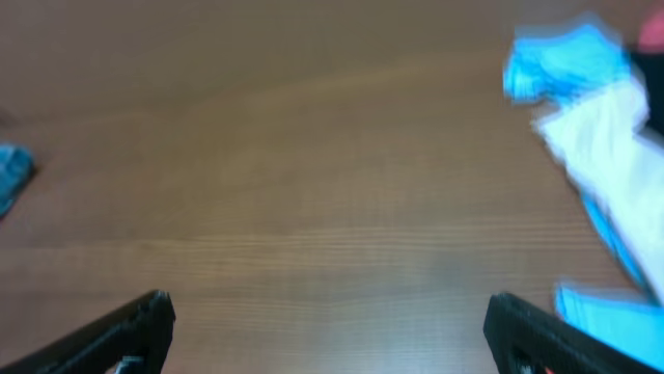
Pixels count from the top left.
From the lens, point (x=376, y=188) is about 17.1 inches away.
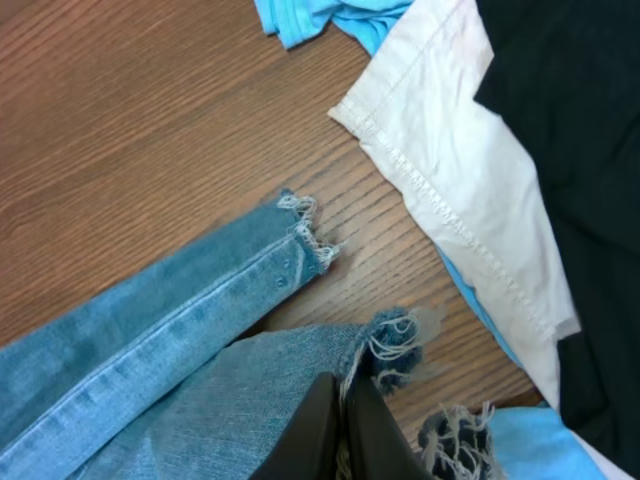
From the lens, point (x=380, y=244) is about 12.2 inches away.
